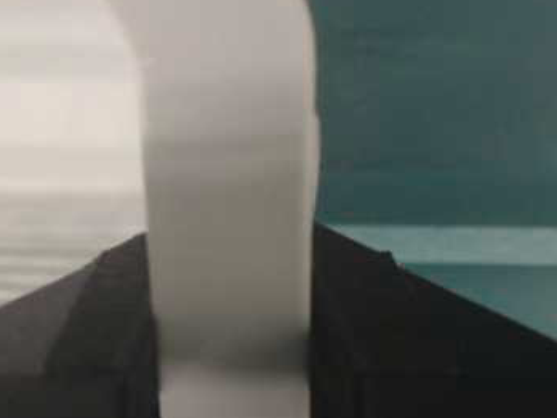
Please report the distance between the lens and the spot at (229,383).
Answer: 12.3 centimetres from the camera.
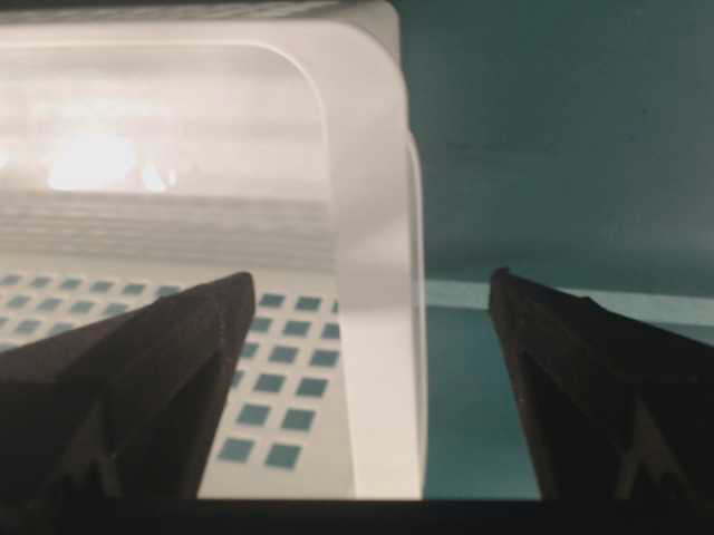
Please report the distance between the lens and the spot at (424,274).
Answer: 29.9 centimetres from the camera.
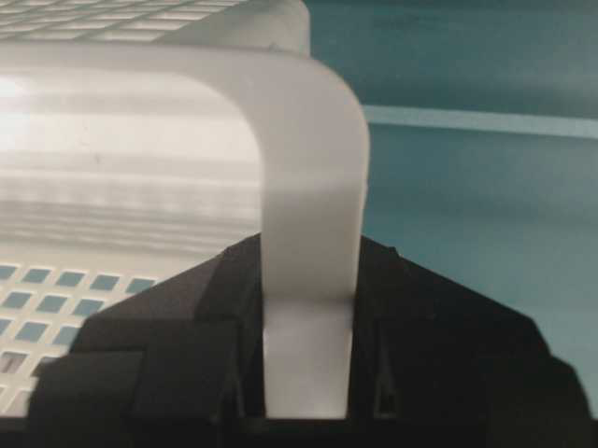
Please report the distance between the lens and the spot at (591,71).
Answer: 36.6 centimetres from the camera.
